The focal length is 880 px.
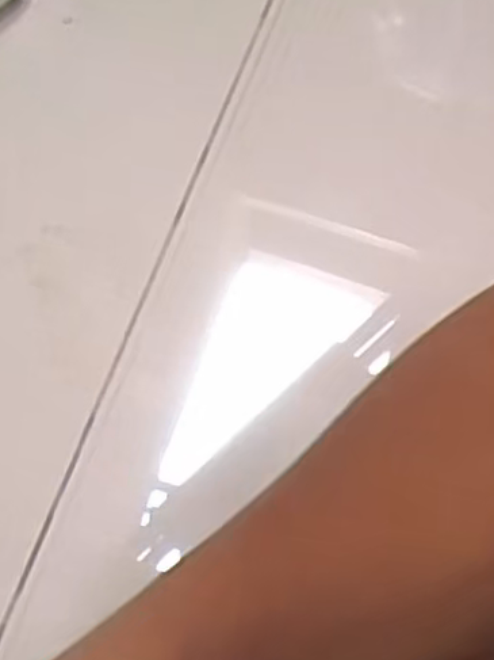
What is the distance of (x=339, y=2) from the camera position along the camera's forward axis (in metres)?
0.483

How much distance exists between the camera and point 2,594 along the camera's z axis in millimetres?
375

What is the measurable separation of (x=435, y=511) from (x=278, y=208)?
0.773ft

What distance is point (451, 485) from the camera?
22.9 centimetres

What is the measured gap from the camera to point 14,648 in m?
0.368

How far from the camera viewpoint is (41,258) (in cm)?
42.4

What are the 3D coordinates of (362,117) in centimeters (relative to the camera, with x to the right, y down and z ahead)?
(6.0, -11.3, 47.0)

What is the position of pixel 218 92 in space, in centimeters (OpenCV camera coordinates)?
(-1.5, -12.5, 46.5)

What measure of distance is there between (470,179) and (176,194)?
5.94 inches

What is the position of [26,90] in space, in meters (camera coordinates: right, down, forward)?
(-0.116, -0.126, 0.457)

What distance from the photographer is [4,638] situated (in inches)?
14.54

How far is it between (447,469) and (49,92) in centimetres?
32.0

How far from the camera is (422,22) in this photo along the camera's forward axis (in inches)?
18.74

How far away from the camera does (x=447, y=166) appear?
1.504 feet

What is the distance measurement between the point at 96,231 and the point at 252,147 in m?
0.090

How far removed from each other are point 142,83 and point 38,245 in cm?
10.7

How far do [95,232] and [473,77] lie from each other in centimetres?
21.7

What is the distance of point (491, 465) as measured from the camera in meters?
0.228
